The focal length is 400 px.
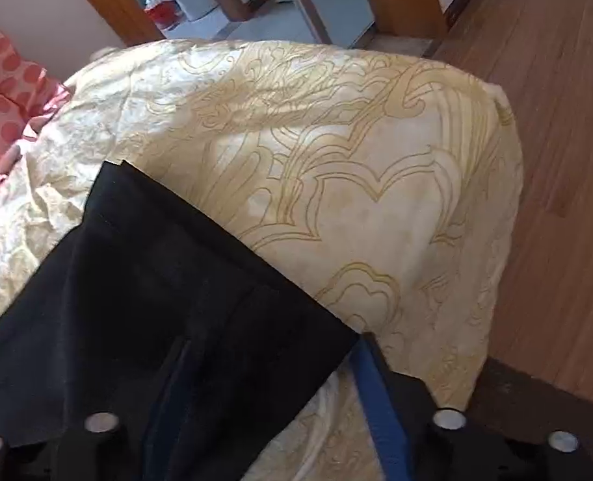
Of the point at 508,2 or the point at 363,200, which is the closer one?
the point at 363,200

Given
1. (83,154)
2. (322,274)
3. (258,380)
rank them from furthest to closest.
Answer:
(83,154) → (322,274) → (258,380)

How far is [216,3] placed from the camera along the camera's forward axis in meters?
2.304

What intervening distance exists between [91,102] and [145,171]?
7.21 inches

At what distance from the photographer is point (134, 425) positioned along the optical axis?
0.248 ft

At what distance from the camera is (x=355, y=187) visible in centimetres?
15.3

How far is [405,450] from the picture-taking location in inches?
2.91

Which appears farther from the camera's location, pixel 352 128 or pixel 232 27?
pixel 232 27

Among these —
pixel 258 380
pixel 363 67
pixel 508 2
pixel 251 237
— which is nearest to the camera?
pixel 258 380

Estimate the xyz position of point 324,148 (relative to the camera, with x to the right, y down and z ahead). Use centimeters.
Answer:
(1.2, -4.0, 17.0)

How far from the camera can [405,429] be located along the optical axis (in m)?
0.079

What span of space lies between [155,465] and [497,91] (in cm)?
18.4

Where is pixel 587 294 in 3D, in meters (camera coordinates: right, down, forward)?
(0.656, 0.118, 0.723)

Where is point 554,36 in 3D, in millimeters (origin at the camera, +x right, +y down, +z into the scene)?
(968, -755, 1120)

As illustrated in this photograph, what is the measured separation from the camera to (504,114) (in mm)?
152

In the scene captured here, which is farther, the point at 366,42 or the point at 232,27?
the point at 232,27

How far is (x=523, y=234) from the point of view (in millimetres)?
864

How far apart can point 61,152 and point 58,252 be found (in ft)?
0.494

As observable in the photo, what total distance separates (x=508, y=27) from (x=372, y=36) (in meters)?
0.560

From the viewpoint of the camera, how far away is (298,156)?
173 mm

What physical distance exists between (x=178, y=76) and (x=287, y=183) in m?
0.162

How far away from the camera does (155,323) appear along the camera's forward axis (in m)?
0.139

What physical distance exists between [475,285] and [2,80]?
55.7 cm
